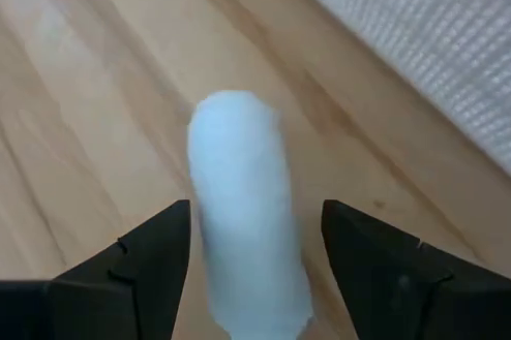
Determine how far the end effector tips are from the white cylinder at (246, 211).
around 0.3 cm
